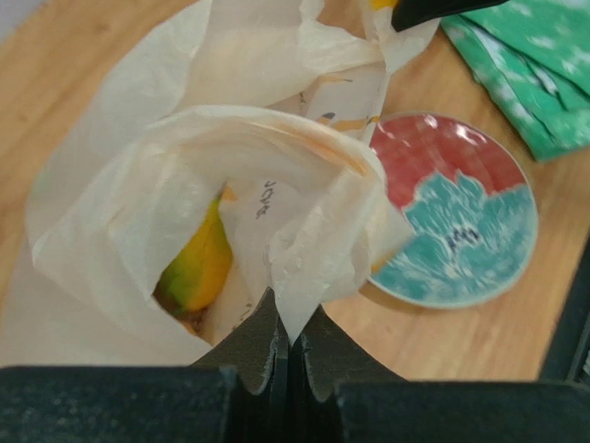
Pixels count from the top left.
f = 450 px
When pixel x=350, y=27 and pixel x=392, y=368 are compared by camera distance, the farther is pixel x=350, y=27.
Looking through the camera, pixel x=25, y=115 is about 0.50 m away.
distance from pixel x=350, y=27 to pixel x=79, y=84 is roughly 0.34 m
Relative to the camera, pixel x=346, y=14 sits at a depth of 0.58 m.
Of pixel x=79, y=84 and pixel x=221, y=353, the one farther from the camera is pixel x=79, y=84.
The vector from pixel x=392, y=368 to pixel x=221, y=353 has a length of 0.37 m.
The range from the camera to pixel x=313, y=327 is 0.10 m.
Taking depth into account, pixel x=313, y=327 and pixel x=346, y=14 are 0.56 m apart.
